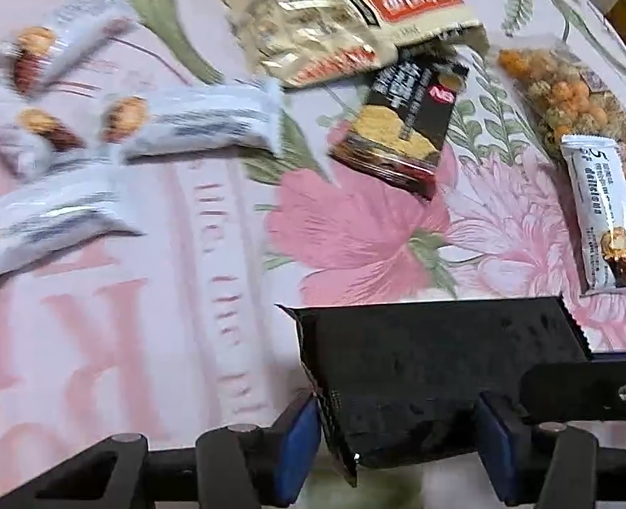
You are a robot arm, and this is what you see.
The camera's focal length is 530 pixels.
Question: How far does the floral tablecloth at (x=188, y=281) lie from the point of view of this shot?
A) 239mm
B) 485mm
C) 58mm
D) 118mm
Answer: A)

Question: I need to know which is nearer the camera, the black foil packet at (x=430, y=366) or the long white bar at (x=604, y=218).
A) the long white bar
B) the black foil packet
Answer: B)

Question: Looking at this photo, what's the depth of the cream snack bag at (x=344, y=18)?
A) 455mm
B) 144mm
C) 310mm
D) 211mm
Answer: C)

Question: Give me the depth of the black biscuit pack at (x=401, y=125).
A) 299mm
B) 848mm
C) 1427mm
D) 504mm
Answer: A)

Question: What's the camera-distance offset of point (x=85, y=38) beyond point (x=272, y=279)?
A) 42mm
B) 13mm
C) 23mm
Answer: A)

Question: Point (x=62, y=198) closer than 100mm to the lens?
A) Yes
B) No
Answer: B)

